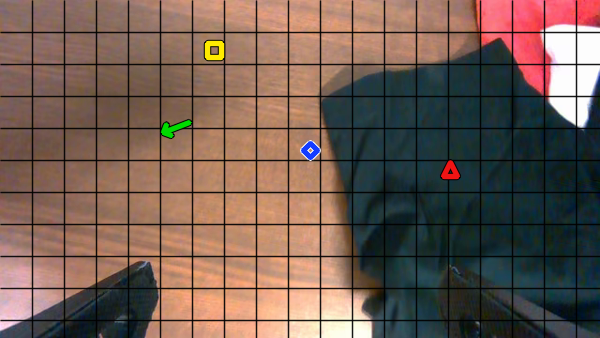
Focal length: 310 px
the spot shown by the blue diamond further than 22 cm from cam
yes

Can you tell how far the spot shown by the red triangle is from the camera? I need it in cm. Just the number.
31.8

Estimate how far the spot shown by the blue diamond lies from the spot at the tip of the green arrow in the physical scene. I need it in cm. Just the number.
15.2

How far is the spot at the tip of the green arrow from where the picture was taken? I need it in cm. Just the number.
31.2

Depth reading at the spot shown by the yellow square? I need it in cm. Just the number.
34.0

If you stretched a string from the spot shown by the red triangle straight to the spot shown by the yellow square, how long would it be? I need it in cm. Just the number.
28.8

